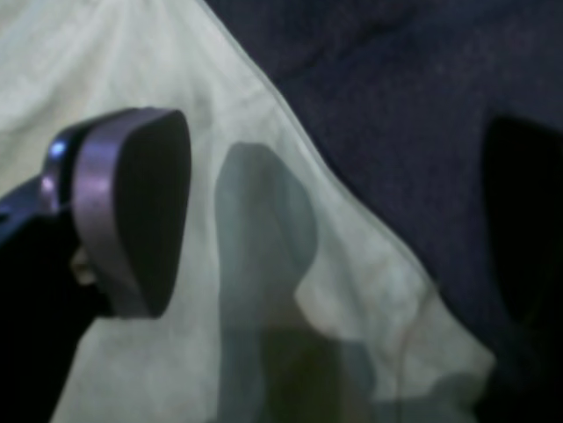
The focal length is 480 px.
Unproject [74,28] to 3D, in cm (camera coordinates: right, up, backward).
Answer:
(-7.0, 6.3, -17.0)

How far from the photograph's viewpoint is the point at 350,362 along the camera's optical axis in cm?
12.9

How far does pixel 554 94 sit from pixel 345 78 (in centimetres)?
5.3

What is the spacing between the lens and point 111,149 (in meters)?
0.076

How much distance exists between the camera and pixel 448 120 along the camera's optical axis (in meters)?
0.119

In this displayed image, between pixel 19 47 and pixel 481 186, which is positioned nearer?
pixel 481 186

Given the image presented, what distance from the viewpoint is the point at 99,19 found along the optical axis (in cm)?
16.6

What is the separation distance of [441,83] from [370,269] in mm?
52

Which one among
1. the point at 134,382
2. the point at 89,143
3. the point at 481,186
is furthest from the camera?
the point at 134,382

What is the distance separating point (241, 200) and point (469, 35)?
0.077 m

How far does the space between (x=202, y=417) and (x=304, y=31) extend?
11.8 cm

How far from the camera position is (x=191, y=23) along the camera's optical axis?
0.494 feet

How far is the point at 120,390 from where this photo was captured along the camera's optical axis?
16.4 cm

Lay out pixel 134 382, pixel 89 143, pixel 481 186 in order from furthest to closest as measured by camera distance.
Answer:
pixel 134 382 > pixel 481 186 > pixel 89 143

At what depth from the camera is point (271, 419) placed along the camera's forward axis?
5.56 inches

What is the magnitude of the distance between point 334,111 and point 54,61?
10.5 cm

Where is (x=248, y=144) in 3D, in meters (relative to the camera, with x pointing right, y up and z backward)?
(-0.009, 0.020, -0.143)

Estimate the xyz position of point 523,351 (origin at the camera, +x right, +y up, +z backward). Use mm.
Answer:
(59, -34, -113)

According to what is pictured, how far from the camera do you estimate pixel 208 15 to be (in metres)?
0.148

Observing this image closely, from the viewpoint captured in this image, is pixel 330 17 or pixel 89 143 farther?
pixel 330 17

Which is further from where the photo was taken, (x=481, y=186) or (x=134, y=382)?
(x=134, y=382)

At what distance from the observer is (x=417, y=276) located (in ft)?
0.399

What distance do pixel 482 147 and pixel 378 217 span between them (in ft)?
0.106
